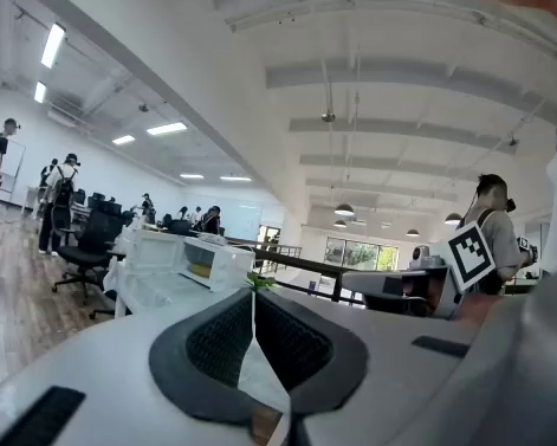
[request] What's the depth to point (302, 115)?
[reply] The camera is 352.2 centimeters from point (302, 115).
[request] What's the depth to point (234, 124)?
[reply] The camera is 207.4 centimeters from point (234, 124).
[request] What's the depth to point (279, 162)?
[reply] The camera is 395.8 centimeters from point (279, 162).
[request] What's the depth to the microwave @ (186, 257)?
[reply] The camera is 116.6 centimeters from the microwave @ (186, 257).
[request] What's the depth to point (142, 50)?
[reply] The camera is 72.7 centimeters from point (142, 50).
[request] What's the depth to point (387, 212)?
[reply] The camera is 606.4 centimeters from point (387, 212).
